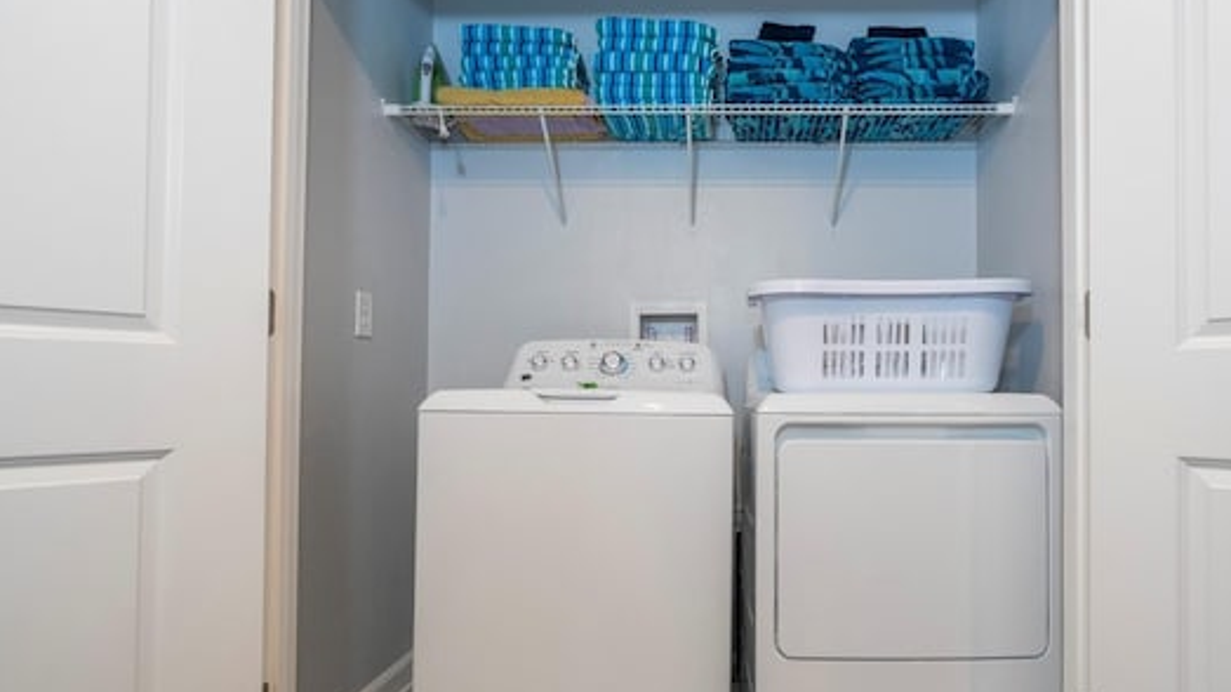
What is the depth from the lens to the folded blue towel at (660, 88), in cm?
195.5
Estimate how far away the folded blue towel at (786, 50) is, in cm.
194.2
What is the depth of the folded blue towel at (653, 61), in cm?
195.4
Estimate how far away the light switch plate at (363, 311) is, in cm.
186.3
